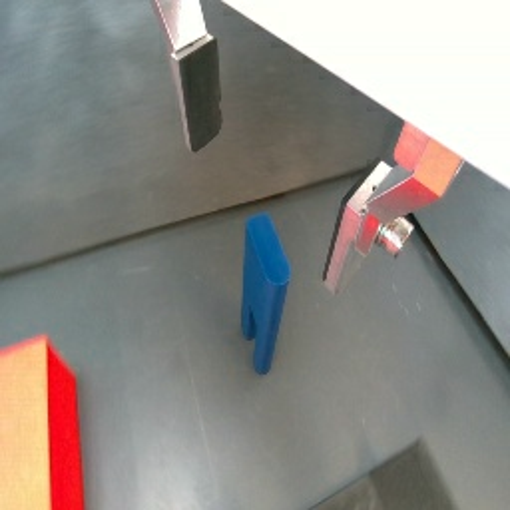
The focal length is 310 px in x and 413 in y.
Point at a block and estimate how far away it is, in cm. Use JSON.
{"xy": [265, 277], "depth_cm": 17.0}
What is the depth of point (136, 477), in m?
0.209
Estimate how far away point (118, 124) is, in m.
0.275
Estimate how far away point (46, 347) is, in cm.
19.6
